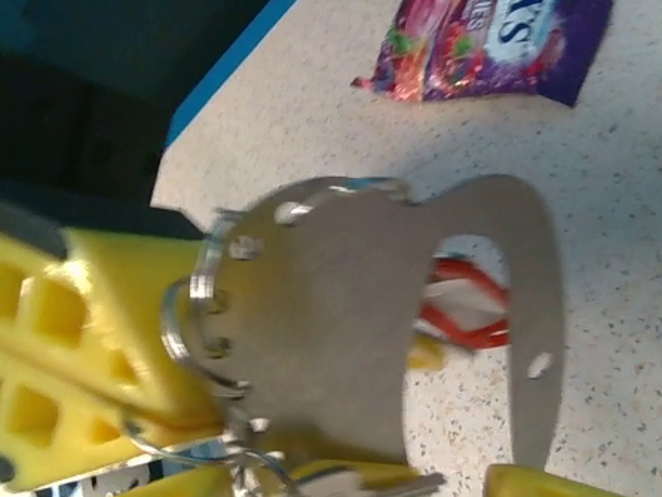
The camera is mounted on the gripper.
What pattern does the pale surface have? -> Small scattered speckles
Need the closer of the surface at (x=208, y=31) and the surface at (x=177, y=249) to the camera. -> surface at (x=177, y=249)
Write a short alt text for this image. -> A flat grey metal piece and yellow plastic parts are seen close up above a speckled pale surface, with a purple packet nearby.
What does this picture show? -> It shows a close view of a curved metal plate with wire loops beside yellow plastic parts, over a light surface holding a purple packet and a red-edged item.
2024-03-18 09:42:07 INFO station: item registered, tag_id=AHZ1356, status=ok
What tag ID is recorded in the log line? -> AHZ1356
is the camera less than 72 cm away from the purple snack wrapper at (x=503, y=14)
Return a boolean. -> True
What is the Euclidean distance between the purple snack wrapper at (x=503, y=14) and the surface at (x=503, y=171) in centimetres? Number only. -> 9.6
